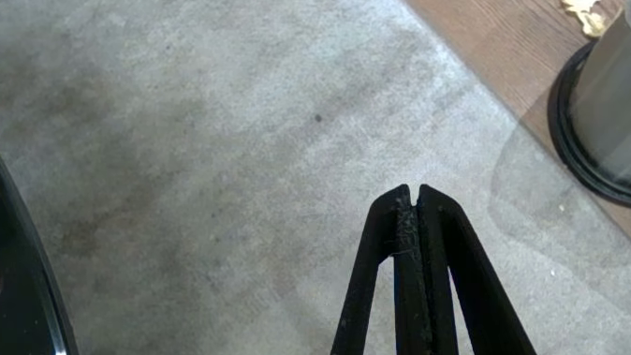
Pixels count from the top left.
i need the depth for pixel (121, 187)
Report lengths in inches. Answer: About 30.7 inches.
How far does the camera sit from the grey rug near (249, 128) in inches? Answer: About 31.2 inches.
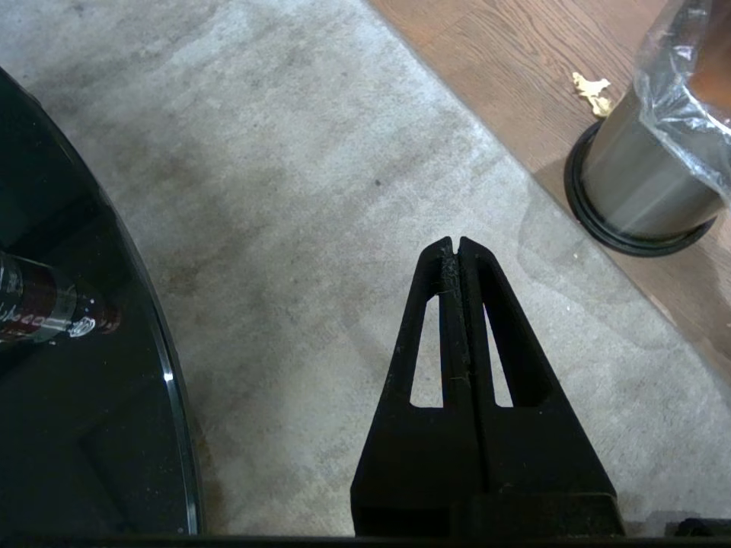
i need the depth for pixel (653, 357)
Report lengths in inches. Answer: About 26.0 inches.
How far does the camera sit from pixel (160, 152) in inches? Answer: About 32.9 inches.
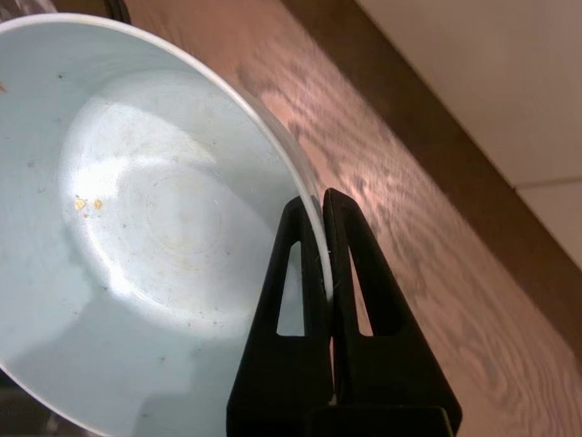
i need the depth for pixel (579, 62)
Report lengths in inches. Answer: About 13.4 inches.
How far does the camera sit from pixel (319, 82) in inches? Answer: About 26.5 inches.
